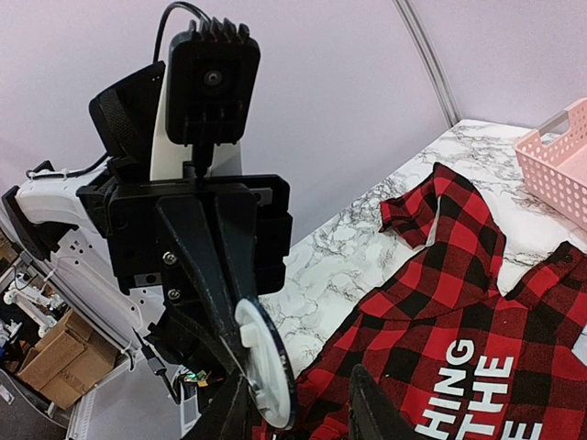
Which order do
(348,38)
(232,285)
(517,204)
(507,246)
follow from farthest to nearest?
1. (348,38)
2. (517,204)
3. (507,246)
4. (232,285)

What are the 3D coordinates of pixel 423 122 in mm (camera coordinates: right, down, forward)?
(328, -246, 728)

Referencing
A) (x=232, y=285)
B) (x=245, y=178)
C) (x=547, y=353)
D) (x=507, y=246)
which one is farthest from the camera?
(x=507, y=246)

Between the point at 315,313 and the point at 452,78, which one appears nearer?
the point at 315,313

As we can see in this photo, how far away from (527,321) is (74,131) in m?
0.77

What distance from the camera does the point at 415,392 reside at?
0.897ft

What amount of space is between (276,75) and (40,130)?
19.67 inches

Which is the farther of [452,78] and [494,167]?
[452,78]

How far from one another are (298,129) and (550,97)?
20.25 inches

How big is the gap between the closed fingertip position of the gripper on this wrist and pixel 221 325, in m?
0.03

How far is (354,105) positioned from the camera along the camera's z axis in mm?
650

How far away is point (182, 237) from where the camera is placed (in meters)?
0.12

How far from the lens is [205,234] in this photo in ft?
0.40

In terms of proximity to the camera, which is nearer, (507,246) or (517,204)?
(507,246)

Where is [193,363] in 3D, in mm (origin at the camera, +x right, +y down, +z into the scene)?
(-166, 239, 461)

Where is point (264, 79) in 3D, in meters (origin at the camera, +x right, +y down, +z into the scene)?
(-0.058, -0.271, 0.566)

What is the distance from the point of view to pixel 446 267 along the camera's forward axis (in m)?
0.35

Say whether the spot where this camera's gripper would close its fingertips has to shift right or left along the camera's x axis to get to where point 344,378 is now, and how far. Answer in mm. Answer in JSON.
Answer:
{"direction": "right", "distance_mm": 59}

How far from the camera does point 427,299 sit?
36.1cm

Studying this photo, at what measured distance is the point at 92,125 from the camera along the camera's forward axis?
504 millimetres

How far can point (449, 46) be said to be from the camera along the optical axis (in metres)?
0.57

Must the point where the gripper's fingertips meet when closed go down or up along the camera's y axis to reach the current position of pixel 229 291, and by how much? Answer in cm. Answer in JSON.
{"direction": "up", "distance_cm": 2.6}

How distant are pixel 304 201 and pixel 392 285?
1.017 ft

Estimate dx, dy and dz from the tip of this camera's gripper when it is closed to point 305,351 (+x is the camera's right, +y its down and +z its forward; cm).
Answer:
(1.5, 13.6, 32.5)

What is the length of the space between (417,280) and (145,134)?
36.5 centimetres

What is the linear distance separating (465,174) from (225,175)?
0.51 metres

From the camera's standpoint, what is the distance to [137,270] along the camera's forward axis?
153 millimetres
